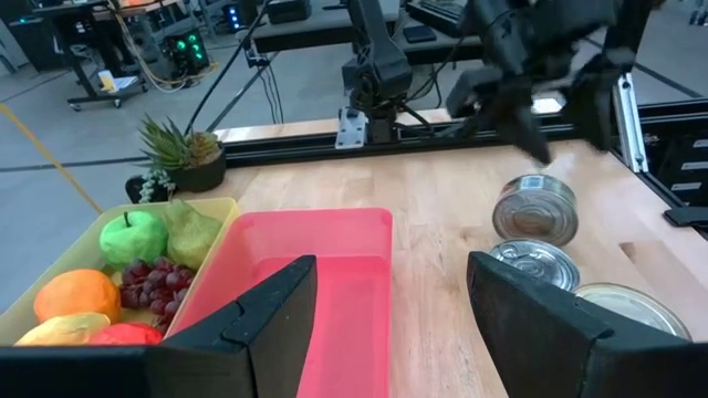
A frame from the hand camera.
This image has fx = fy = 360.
Query: In this photo, which way should my eyes move to go from the fruit located at x=80, y=292 to the can located at x=529, y=254, right or left?
Result: right
Query: If I put my fingers on the right side of the can located at x=529, y=254, from the camera's view, are they between the can located at x=529, y=254 and the fruit located at x=80, y=292?
Result: no
